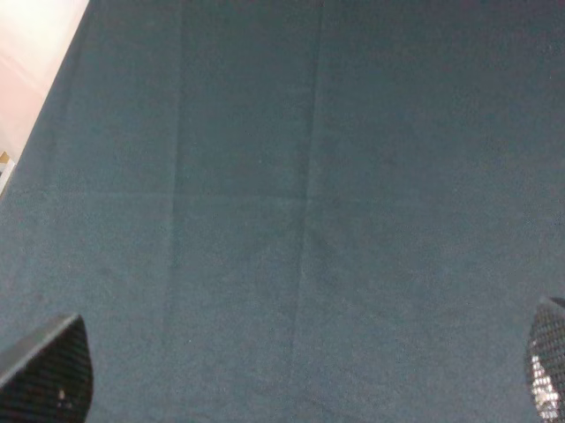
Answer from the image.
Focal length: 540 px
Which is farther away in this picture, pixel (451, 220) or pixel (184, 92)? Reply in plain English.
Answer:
In terms of distance to the camera, between pixel (451, 220) and pixel (184, 92) the larger belongs to pixel (184, 92).
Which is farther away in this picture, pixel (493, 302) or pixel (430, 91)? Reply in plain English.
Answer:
In terms of distance to the camera, between pixel (493, 302) and pixel (430, 91) the larger belongs to pixel (430, 91).
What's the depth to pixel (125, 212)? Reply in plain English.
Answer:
The camera is separated from pixel (125, 212) by 41.9 cm.
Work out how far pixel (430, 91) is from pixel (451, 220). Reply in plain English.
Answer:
In the real scene, pixel (430, 91) and pixel (451, 220) are separated by 13.2 cm, point to point.
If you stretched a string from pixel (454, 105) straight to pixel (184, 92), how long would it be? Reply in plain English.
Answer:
The real-world distance between pixel (454, 105) and pixel (184, 92) is approximately 23.8 cm.
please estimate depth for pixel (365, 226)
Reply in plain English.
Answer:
The z-distance from the camera to pixel (365, 226) is 41.1 cm.
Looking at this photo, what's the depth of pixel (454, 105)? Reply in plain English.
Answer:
Relative to the camera, pixel (454, 105) sits at a depth of 47.0 cm.
